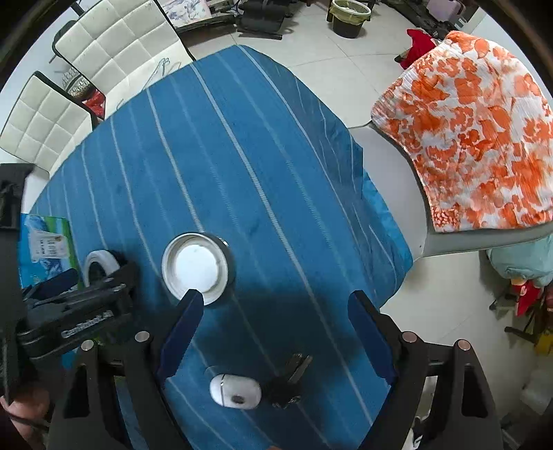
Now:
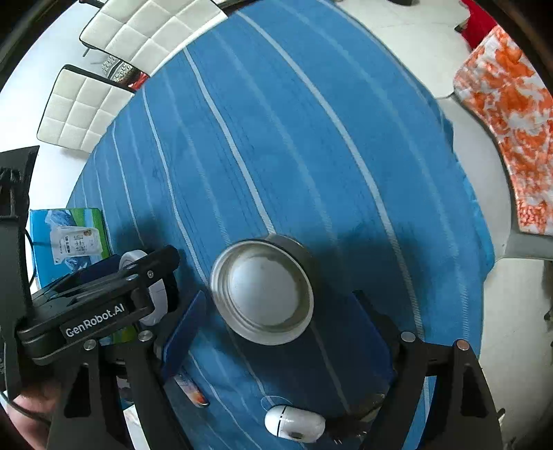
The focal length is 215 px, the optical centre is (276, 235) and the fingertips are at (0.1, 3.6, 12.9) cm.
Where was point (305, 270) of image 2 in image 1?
[224, 253]
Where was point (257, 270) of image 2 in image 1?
[193, 253]
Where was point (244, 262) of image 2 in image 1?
[184, 249]
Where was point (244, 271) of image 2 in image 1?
[184, 256]
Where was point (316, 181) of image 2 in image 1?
[230, 196]
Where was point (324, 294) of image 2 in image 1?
[239, 271]
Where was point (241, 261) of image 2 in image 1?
[182, 249]
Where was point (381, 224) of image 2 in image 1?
[272, 224]
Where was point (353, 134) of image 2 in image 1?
[254, 166]
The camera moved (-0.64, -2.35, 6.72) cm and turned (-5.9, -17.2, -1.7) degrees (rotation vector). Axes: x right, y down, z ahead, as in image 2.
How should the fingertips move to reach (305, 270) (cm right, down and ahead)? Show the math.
Match in image 1: (224, 253)
Lens distortion: small
With the camera's turn undone = (224, 253) rotated by (5.9, 17.2, 1.7) degrees = (289, 230)
Parallax in y = 230 - 270 = -40 px
Pixels from centre = 230 - 235 = -5 px
Depth = (focal length * move down - pixels from centre * move ahead) / parallax = (215 * (-2.35) - (-5) * 6.72) / (-40) = (-505.25 - (-33.6)) / (-40) = -471.65 / (-40) = 11.8 cm
Right of the camera = (x - centre x) * depth / focal length = (305 - 276) * 11.8 / 215 = 1.6 cm
Down from the camera = (y - centre y) * depth / focal length = (270 - 235) * 11.8 / 215 = 1.9 cm
From the fingertips = (right, down, depth) - fingertips = (1.6, 1.9, 11.8) - (0.1, 3.6, 12.9) = (1.5, -1.7, -1.1) cm
Between the fingers? no
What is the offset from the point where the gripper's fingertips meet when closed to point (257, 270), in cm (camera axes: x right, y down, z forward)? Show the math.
Match in image 1: (193, 253)
Lens distortion: small
With the camera's turn undone = (193, 253) rotated by (5.9, 17.2, 1.7) degrees = (261, 229)
Parallax in y = 229 - 270 = -41 px
Pixels from centre = 229 - 235 = -6 px
Depth = (focal length * move down - pixels from centre * move ahead) / parallax = (215 * (-2.35) - (-6) * 6.72) / (-41) = (-505.25 - (-40.32)) / (-41) = -464.93 / (-41) = 11.3 cm
Right of the camera = (x - centre x) * depth / focal length = (257 - 276) * 11.3 / 215 = -1.0 cm
Down from the camera = (y - centre y) * depth / focal length = (270 - 235) * 11.3 / 215 = 1.8 cm
From the fingertips = (right, down, depth) - fingertips = (-1.0, 1.8, 11.3) - (0.1, 3.6, 12.9) = (-1.1, -1.8, -1.6) cm
Between the fingers? no
